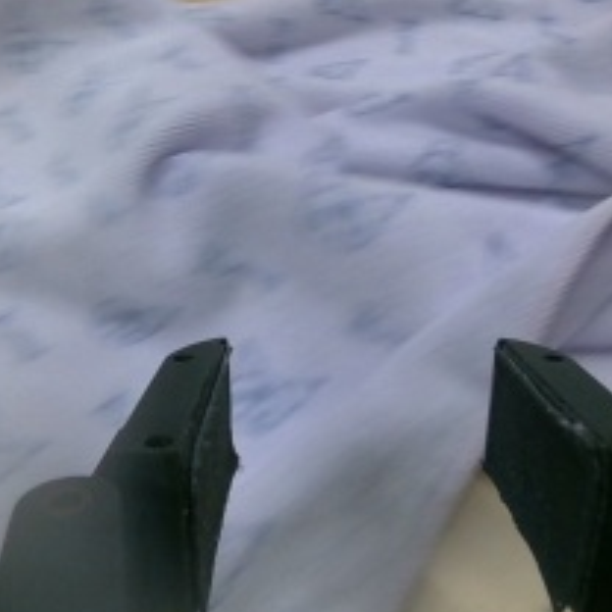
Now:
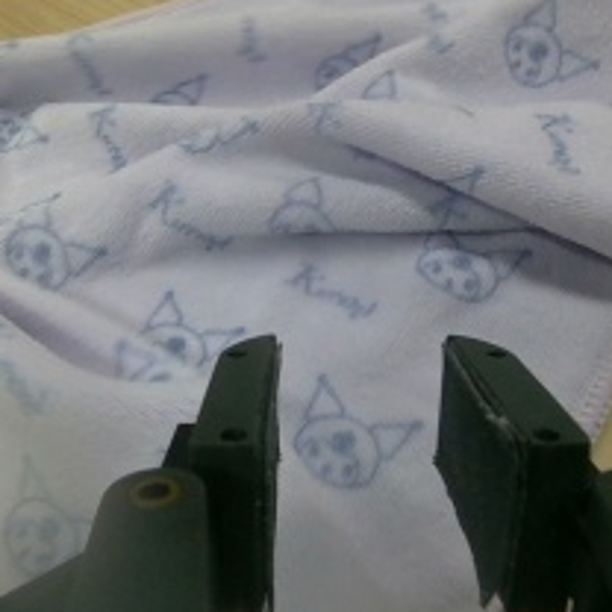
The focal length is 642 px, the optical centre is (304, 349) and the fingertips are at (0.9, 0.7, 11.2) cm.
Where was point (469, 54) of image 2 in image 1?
[588, 50]
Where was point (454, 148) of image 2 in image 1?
[570, 120]
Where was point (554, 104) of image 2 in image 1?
out of view
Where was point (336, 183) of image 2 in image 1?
[470, 143]
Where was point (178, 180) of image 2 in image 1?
[334, 135]
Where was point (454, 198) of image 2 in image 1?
[566, 162]
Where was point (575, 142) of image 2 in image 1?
out of view
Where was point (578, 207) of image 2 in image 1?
out of view
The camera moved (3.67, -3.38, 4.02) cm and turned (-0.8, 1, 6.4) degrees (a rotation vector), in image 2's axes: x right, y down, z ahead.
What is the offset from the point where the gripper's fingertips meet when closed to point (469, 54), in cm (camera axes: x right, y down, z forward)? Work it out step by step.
Same point in image 1: (588, 50)
Lens distortion: small
Without the rotation = (588, 50) rotated by (0.8, -1, -6.4) degrees = (541, 12)
Shift in x = 541 - 469 = 72 px
Pixels from centre = 541 - 304 = 237 px
Depth = (focal length · move right - pixels from centre · move ahead) / shift = (642 · 3.67 - 237 · 4.02) / 72 = (2356.14 - 952.74) / 72 = 1403.4 / 72 = 19.5 cm
Right of the camera = (x - centre x) · depth / focal length = (469 - 304) · 19.5 / 642 = 5.0 cm
Down from the camera = (y - centre y) · depth / focal length = (54 - 349) · 19.5 / 642 = -9.0 cm
Offset = (right, down, depth) - fingertips = (5.0, -9.0, 19.5) - (0.9, 0.7, 11.2) = (4.1, -9.7, 8.3) cm
Is that point where the fingertips would close? no
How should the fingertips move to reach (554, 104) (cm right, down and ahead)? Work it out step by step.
Same point in image 1: out of view, so can't triangulate
Depth by eye ≈ 18.0 cm
Right of the camera = (x - centre x) · depth / focal length = (554 - 304) · 18.0 / 642 = 7.0 cm
Down from the camera = (y - centre y) · depth / focal length = (104 - 349) · 18.0 / 642 = -6.9 cm
Offset = (right, down, depth) - fingertips = (7.0, -6.9, 18.0) - (0.9, 0.7, 11.2) = (6.1, -7.6, 6.8) cm
Is that point where the fingertips would close? no
